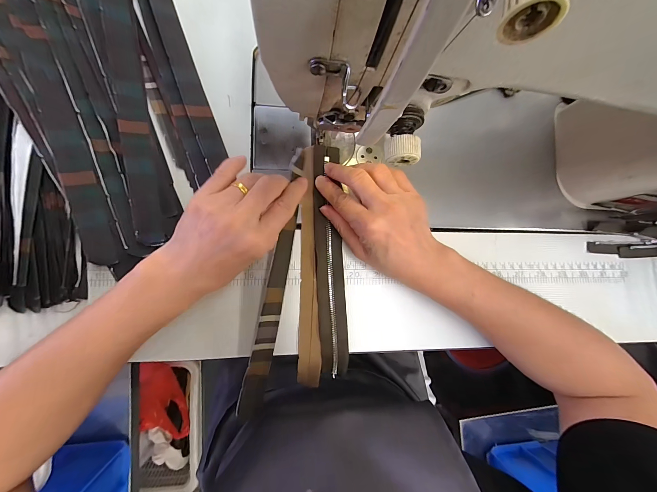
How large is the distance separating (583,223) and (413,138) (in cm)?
29.1

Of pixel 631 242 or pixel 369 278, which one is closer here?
pixel 369 278

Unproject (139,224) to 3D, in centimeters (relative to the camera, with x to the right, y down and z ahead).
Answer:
(-16.3, -1.8, 23.8)

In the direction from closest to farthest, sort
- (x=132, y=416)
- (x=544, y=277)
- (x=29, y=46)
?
(x=29, y=46) → (x=544, y=277) → (x=132, y=416)

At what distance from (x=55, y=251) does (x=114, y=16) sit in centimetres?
21.0

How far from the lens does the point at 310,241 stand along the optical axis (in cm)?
26.9

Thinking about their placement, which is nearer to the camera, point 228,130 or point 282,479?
point 282,479

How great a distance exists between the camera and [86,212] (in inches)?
9.12

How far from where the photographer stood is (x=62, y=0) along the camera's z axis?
23.8cm

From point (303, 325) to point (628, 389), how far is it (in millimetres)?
280

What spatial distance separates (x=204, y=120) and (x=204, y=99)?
0.023 metres

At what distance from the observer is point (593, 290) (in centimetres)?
30.8

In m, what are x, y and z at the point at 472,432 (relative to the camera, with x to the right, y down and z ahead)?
(0.288, 0.375, 0.556)

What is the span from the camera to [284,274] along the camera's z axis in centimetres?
25.7

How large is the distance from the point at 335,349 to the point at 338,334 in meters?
0.015

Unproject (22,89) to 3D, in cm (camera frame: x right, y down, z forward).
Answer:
(-24.4, -12.5, 22.1)

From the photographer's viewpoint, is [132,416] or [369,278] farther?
[132,416]

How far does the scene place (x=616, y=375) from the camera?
234 mm

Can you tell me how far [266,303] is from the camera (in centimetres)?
24.3

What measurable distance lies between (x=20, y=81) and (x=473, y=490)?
0.457m

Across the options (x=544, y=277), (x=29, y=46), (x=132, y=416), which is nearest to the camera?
(x=29, y=46)

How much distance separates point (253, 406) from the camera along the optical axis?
254 mm

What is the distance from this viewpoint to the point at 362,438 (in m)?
0.221
